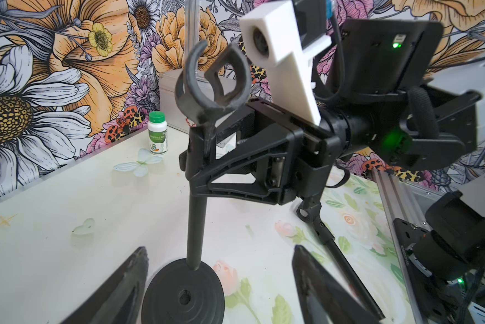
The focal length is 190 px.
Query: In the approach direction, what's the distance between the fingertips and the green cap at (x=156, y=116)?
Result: Around 40.4 cm to go.
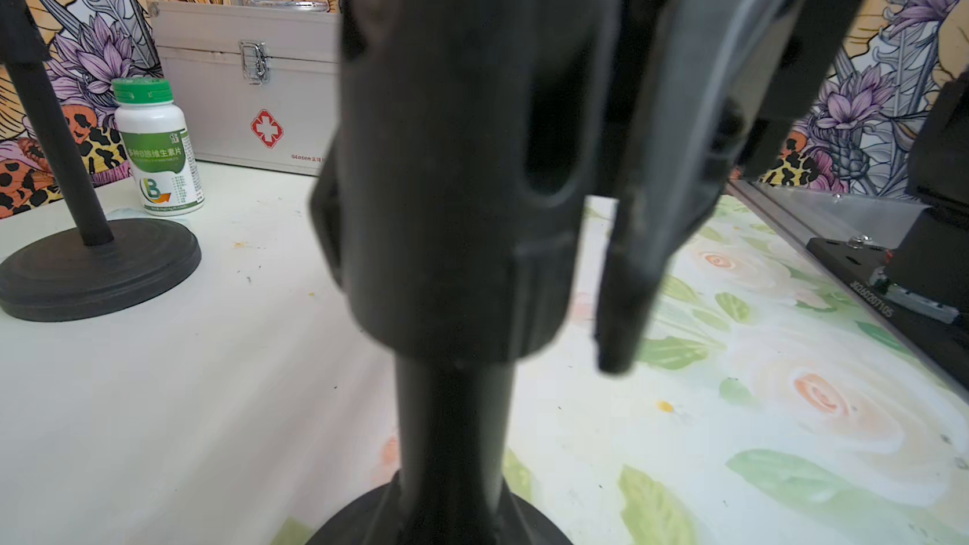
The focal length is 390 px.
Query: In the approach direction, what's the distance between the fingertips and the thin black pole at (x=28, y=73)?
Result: Around 18.2 cm to go.
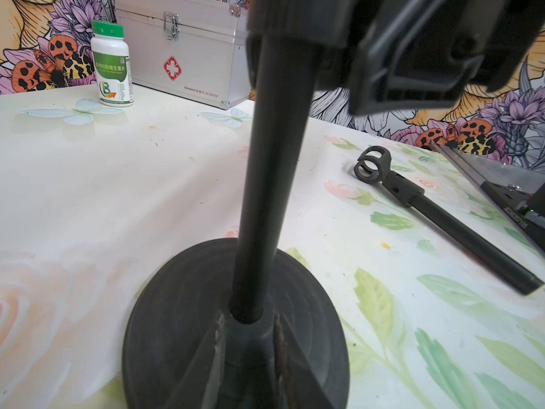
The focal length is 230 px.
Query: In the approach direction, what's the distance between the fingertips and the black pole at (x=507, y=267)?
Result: Around 8.8 cm to go.
